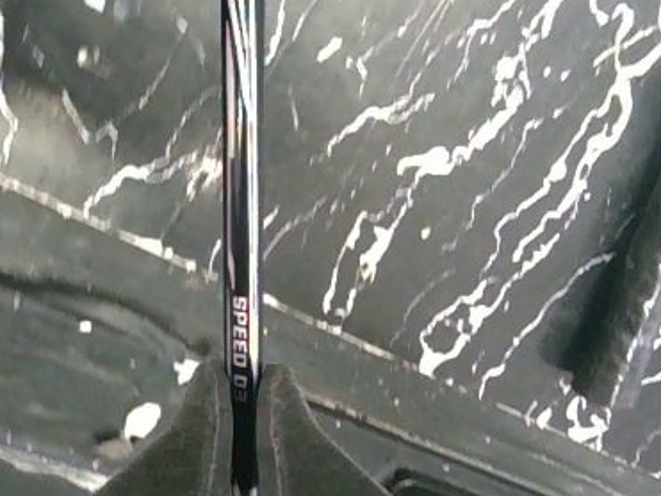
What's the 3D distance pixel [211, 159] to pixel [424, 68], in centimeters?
8.2 centimeters
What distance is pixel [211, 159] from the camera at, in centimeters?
26.2 centimeters
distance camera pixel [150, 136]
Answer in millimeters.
251 millimeters
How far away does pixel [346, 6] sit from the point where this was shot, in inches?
10.1 inches
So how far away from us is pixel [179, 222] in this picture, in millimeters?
269 millimeters
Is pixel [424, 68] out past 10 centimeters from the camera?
yes
